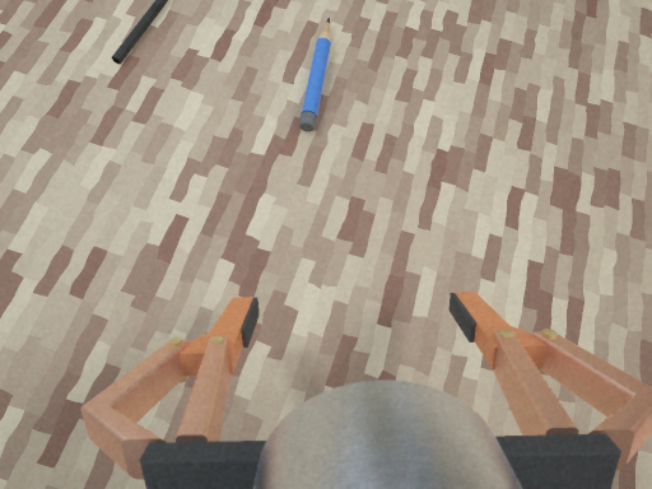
The photo places the pen at pixel (316,80) at a depth of 24.7 centimetres.
The Euclidean distance from the pen at pixel (316,80) to the point at (610,167) measures 20.3 centimetres.
Measured from the camera, the point at (610,167) is 25.1 centimetres away.
The Euclidean distance from the point at (273,47) to the point at (61,288) measures 20.3 centimetres.
The distance from the camera to the point at (247,186) is 23.2 centimetres.
